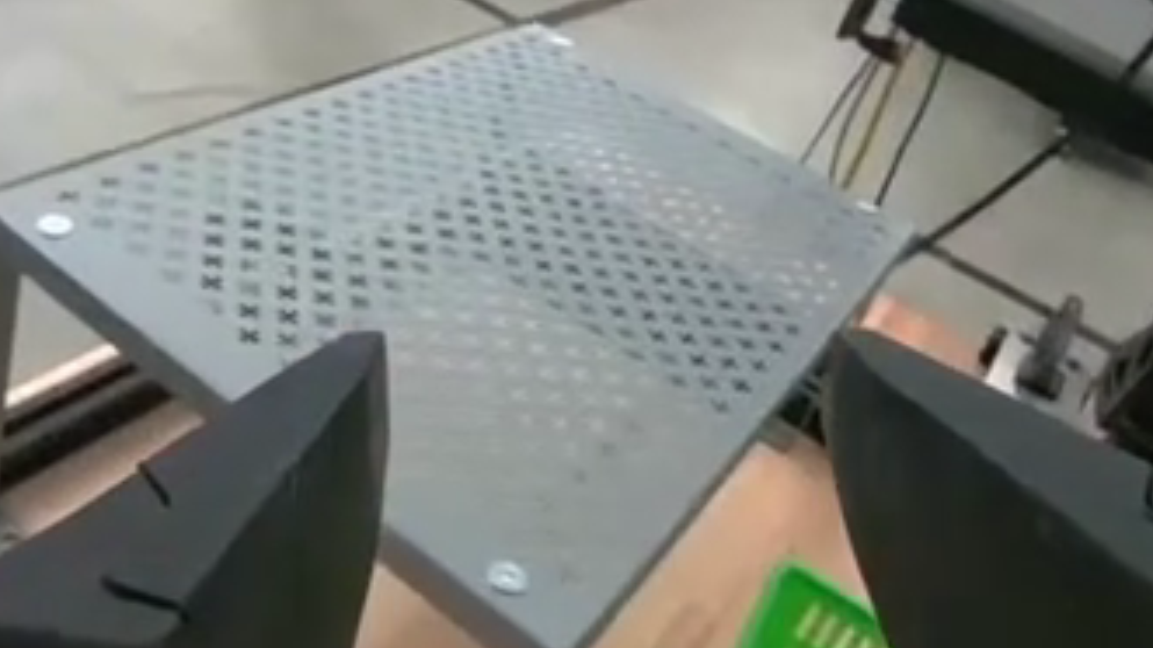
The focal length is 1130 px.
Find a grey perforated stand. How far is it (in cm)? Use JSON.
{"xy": [485, 203], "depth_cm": 40.6}
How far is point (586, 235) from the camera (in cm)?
40.8
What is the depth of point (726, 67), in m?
3.191
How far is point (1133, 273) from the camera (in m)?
2.808
